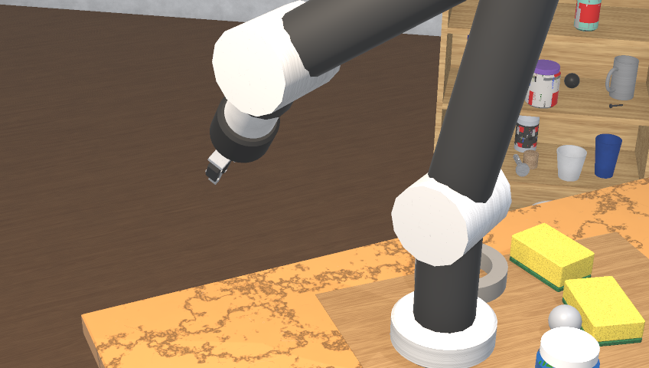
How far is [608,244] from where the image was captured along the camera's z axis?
4.595 feet

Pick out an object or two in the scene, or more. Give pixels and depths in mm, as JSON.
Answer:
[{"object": "ball", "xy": [565, 317], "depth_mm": 1200}]

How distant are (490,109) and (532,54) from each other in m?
0.066

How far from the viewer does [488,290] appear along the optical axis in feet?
4.178

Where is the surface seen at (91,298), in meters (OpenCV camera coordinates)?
(-0.622, 0.306, 2.854)

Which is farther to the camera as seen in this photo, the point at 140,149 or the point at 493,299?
the point at 140,149

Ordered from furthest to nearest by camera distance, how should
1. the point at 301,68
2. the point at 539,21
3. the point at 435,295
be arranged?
1. the point at 435,295
2. the point at 301,68
3. the point at 539,21

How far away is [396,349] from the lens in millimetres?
1191

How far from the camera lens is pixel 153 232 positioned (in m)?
3.157

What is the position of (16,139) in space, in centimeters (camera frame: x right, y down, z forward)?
(-106.7, -15.5, 370.2)

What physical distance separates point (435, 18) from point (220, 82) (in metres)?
3.626

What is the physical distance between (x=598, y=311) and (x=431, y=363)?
0.685 feet

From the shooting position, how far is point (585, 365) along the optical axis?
1.010 metres

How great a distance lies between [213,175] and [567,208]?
52.9cm

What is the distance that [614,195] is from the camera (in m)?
1.521

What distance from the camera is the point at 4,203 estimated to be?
3303 millimetres

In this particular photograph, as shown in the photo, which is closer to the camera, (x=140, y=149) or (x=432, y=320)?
(x=432, y=320)

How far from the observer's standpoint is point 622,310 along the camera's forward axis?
1.215 m
